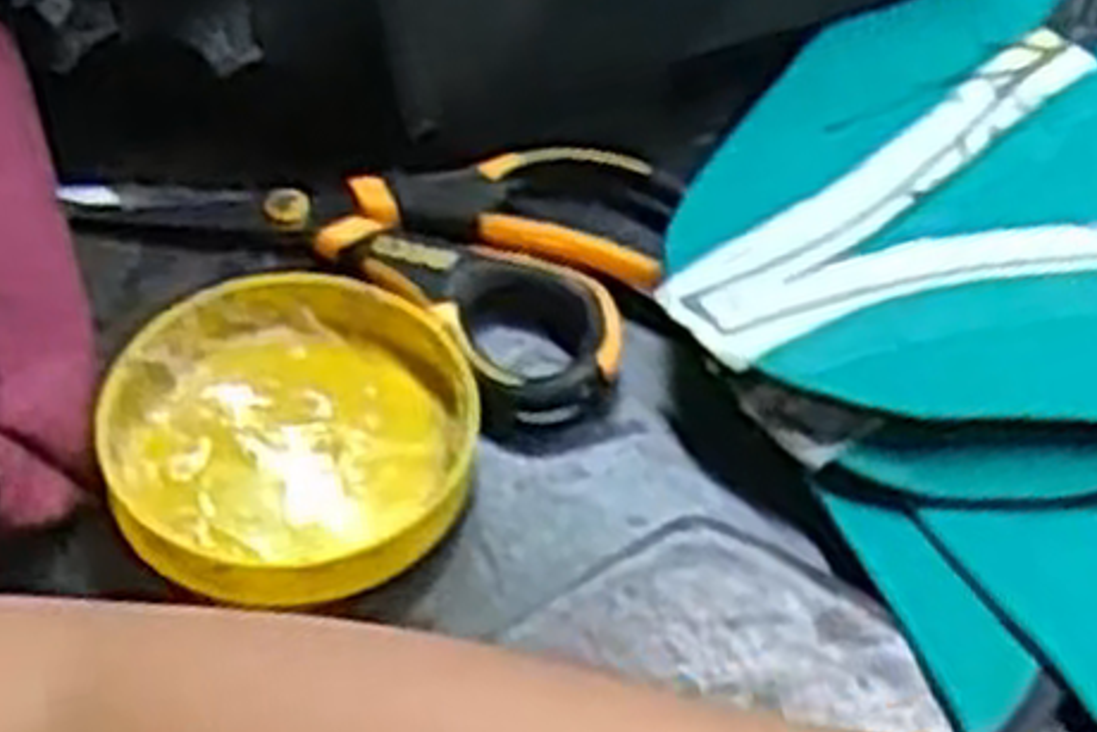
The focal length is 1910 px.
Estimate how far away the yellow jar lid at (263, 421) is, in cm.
49.6
